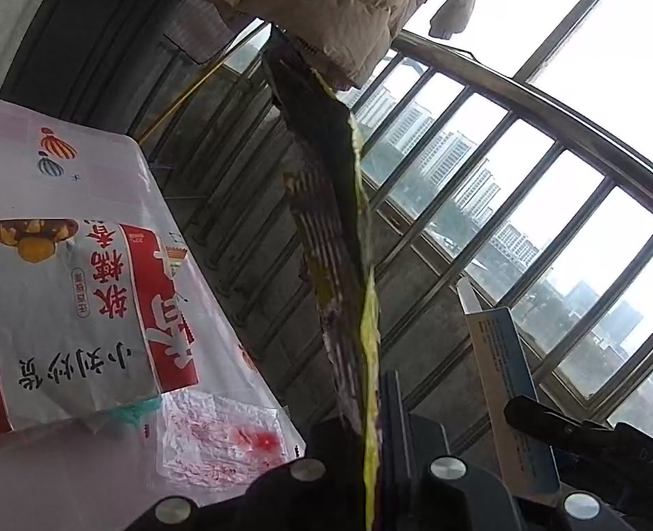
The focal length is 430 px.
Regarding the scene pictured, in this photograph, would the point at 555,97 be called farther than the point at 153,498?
Yes

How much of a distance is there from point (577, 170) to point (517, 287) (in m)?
0.286

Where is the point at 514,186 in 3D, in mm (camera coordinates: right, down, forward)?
(398, -172, 838)

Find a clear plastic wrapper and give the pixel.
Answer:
[223,435]

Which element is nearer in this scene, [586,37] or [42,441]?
[42,441]

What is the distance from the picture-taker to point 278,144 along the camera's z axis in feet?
4.605

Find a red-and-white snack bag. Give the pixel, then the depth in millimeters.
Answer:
(71, 324), 222 millimeters

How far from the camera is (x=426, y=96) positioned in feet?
3.387

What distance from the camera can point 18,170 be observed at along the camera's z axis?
0.387 m

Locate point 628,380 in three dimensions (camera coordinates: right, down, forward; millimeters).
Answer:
(625, 236, 703)

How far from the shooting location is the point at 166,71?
138.1 centimetres

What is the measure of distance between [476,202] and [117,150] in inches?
28.54

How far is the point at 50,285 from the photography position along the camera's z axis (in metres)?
0.221

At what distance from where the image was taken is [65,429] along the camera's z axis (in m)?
0.220

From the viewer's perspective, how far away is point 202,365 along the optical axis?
1.185ft

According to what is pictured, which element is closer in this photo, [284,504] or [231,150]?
[284,504]

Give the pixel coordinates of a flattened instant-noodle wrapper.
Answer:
(341, 248)

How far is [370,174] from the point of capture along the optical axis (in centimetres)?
112.2

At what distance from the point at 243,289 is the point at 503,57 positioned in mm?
1096

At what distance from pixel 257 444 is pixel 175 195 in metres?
1.301
